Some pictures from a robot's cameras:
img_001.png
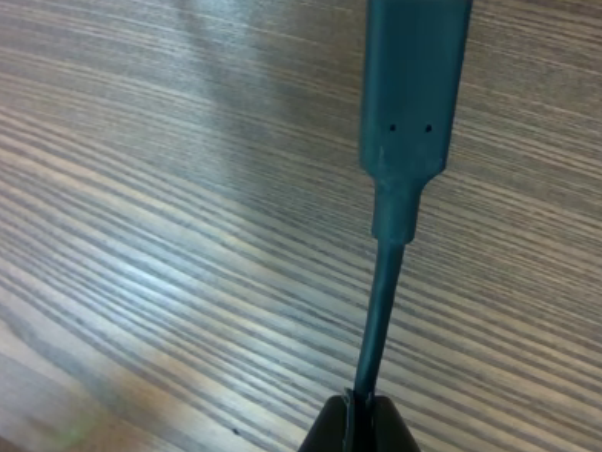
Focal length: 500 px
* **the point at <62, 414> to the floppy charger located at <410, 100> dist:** 32 centimeters
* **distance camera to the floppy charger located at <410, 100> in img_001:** 8 centimeters
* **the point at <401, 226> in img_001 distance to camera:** 9 centimeters
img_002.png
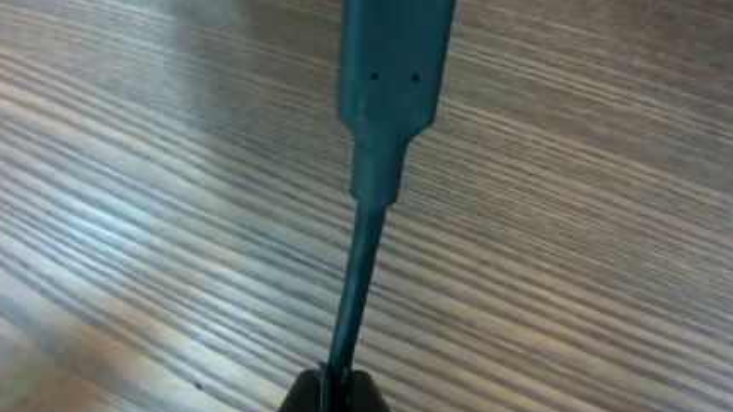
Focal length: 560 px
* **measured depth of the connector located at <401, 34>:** 8 centimeters
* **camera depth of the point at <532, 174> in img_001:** 18 centimeters
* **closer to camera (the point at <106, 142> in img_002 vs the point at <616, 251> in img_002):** the point at <616, 251> in img_002
